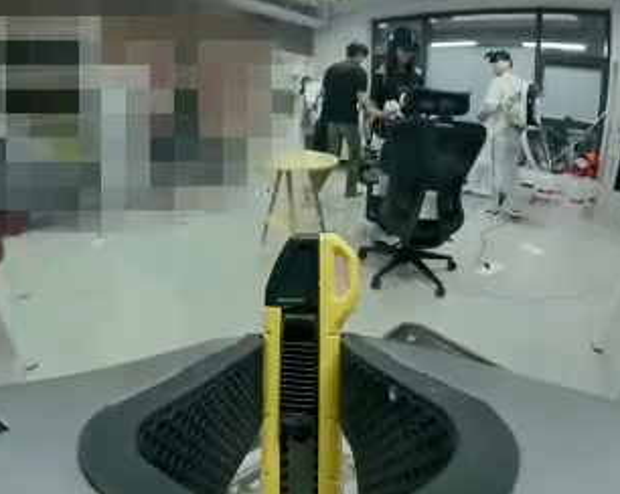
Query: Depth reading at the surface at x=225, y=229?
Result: Roughly 2.54 metres.
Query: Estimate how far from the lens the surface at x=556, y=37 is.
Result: It's roughly 2.65 metres from the lens.
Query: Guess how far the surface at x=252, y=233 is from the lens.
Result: I'd say 2.49 metres.
